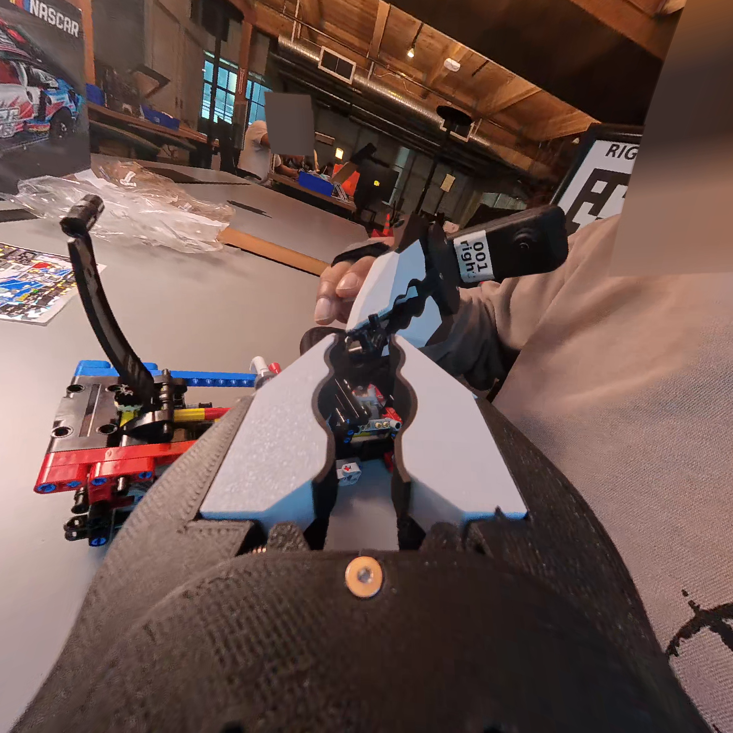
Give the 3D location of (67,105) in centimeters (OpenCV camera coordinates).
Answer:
(-45.8, -40.0, 47.1)

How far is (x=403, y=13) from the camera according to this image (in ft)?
14.242

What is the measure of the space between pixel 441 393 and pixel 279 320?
36.9 cm

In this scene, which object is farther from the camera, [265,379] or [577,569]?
[265,379]

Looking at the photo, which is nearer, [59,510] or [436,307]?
[59,510]

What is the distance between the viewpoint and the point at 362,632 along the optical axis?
1.74 inches

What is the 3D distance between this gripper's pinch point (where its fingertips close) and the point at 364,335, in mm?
14

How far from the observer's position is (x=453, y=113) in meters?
3.345

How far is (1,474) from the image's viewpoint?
161mm

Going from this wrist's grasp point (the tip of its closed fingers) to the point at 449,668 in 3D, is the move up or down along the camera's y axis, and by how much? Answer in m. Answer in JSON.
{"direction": "down", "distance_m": 0.055}

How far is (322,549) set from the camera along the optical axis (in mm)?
186

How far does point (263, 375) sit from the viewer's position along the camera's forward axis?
201 mm

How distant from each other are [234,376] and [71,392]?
84mm

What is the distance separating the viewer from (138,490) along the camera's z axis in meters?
0.156

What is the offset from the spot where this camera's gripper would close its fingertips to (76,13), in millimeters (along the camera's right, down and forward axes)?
(-418, -493, 290)

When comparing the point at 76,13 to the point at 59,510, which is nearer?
the point at 59,510

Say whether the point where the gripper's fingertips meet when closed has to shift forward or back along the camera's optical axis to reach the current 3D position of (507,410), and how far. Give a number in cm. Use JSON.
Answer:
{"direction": "forward", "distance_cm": 11.0}

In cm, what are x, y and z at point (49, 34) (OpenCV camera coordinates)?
(-43.3, -45.4, 42.1)

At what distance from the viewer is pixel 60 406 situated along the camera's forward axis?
0.500 ft

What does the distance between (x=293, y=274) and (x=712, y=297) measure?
58.5 centimetres

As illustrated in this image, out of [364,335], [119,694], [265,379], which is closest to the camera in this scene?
[119,694]

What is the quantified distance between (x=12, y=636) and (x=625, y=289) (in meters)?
0.385

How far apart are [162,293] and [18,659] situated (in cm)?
35.0

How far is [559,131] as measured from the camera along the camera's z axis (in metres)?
4.834

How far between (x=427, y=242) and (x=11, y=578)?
284 mm

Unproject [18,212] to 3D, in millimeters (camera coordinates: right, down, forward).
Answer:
(-478, -211, 422)

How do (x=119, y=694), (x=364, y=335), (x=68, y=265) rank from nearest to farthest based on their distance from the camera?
(x=119, y=694) < (x=364, y=335) < (x=68, y=265)
